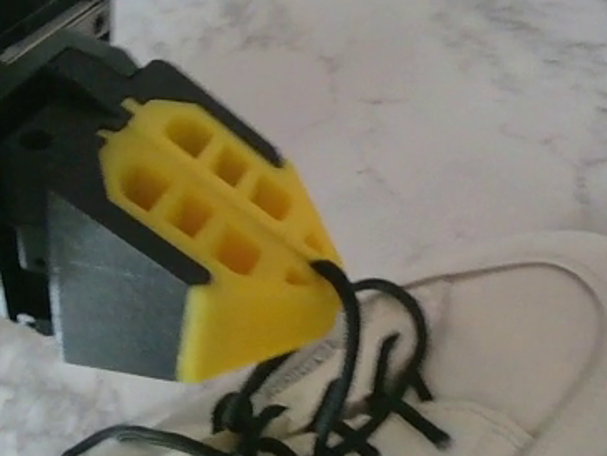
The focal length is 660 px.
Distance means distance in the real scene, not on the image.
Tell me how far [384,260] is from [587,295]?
0.10 meters

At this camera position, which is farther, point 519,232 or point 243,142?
point 519,232

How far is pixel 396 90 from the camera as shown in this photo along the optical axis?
0.31 m

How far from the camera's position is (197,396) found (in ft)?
0.91

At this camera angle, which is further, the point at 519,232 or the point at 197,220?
the point at 519,232

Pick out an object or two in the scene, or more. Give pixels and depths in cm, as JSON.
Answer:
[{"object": "shoe", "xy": [509, 330], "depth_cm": 18.5}]

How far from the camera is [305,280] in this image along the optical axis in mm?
147

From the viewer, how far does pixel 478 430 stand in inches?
6.66

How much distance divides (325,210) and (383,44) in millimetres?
96

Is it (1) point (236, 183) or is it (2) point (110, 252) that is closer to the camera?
(2) point (110, 252)

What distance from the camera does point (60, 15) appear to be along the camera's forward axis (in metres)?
0.17

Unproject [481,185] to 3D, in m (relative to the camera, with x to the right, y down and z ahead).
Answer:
(0.073, -0.017, 0.267)

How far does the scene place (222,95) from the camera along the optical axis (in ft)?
1.22

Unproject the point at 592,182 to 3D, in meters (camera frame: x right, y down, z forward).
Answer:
(0.109, -0.017, 0.246)

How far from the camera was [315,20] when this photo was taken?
1.197 ft

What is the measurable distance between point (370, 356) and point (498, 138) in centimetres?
12.7

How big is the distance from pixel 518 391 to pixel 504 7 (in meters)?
0.20

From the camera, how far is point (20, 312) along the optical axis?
0.534ft
